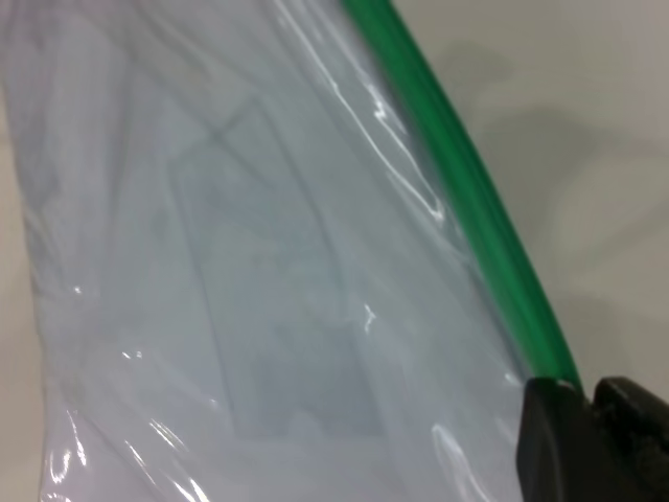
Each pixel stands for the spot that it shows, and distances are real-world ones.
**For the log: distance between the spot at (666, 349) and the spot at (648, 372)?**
0.9 cm.

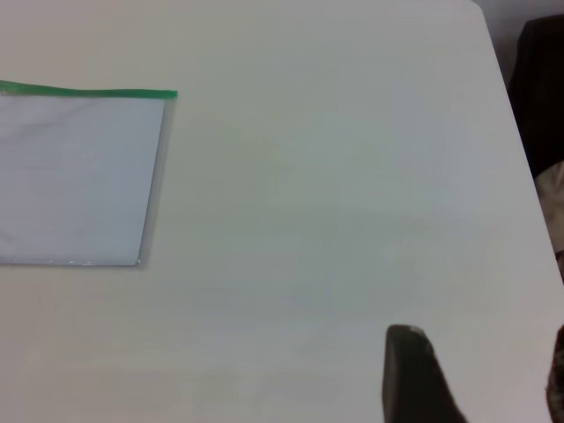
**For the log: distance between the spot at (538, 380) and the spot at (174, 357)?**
31.9 cm.

